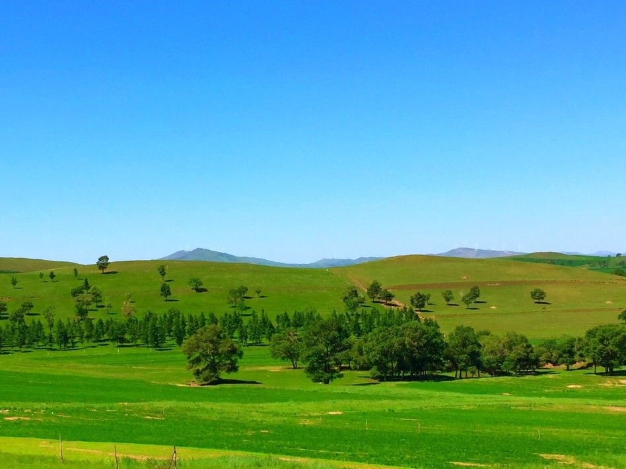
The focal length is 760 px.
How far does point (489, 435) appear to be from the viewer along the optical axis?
69.3 m

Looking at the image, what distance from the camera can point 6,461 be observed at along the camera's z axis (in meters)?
37.7

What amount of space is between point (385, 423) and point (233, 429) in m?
17.6

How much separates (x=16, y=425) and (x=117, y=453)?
2617 centimetres

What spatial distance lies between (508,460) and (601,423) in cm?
3100

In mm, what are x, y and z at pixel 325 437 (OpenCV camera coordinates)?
(947, 17885, 65606)

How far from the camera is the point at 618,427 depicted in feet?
258

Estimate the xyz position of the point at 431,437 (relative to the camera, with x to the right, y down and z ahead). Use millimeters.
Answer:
(10131, 17940, 66727)

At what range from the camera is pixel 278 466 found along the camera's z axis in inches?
1751

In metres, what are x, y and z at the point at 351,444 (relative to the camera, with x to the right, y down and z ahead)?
(3.00, 17.20, 61.12)

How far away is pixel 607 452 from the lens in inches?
2398

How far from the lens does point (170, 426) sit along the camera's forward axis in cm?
6961

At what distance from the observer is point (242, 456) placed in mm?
47990

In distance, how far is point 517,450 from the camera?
59670 millimetres

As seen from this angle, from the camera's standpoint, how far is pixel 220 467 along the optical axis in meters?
42.6
